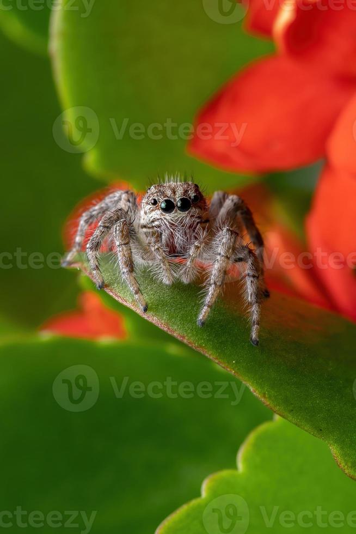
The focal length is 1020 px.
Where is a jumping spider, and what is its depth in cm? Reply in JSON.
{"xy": [177, 238], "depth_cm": 7.2}
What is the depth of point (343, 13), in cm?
6.1
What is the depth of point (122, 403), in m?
0.064
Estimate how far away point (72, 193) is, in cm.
8.3
